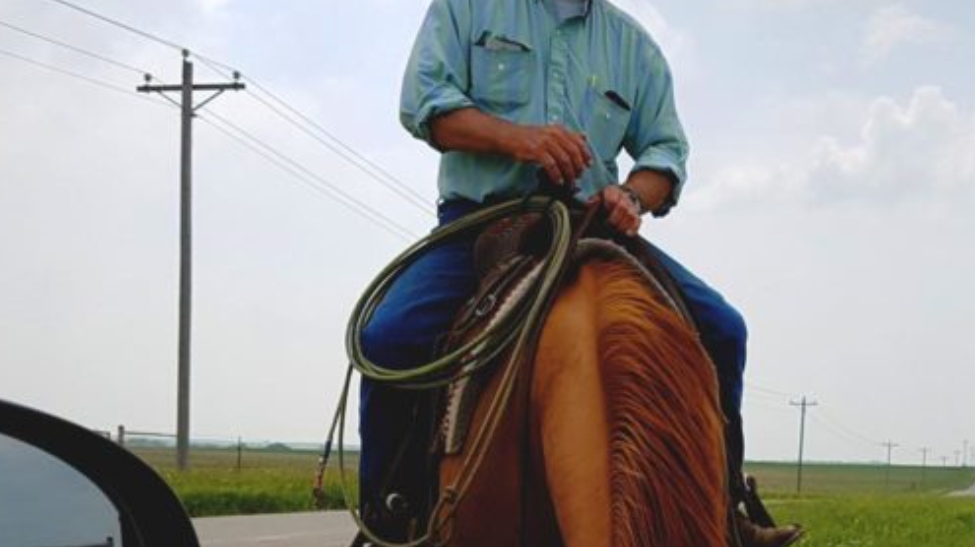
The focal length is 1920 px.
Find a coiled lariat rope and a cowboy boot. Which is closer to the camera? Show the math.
Coiled lariat rope: pixel (450, 363), depth ≈ 386.6 cm
Cowboy boot: pixel (392, 524), depth ≈ 426.6 cm
Compare the depths: 386.6 < 426.6
Closer: coiled lariat rope
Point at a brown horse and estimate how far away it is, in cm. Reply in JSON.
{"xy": [593, 530], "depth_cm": 351.7}
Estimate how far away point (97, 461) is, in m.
2.38
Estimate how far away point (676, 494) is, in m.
3.57
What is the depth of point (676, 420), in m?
3.64
